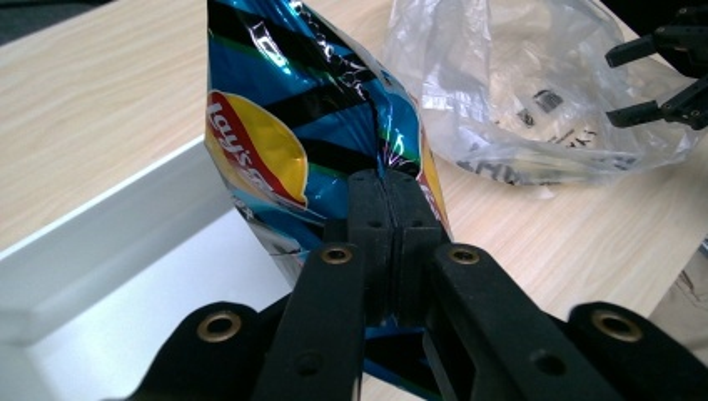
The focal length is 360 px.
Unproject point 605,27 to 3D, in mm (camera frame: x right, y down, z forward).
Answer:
(290, -200, 415)

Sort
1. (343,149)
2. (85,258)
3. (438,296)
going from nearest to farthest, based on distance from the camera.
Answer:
1. (438,296)
2. (343,149)
3. (85,258)

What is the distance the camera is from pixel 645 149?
390 mm

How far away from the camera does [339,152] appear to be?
0.441 feet

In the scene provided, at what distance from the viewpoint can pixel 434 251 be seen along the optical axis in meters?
0.079

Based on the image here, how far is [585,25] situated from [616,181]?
18.6 centimetres

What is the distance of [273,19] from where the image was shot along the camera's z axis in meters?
0.114

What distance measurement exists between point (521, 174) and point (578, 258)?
0.107 m

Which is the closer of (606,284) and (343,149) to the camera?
(343,149)

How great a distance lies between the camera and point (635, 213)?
40.3cm

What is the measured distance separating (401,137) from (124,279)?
27.6cm

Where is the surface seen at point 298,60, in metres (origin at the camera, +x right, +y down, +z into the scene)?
(-0.019, -0.046, 0.120)

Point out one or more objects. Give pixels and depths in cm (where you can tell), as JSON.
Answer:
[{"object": "crumpled clear plastic bag", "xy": [501, 82]}, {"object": "blue chip bag", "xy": [301, 126], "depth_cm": 13.2}, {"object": "white tray", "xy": [101, 243], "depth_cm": 26.8}]

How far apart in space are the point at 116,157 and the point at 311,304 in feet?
1.123

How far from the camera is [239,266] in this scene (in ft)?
1.029

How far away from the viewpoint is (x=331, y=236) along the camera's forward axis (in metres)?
0.095

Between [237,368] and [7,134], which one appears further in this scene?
[7,134]

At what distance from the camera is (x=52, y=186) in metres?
0.310
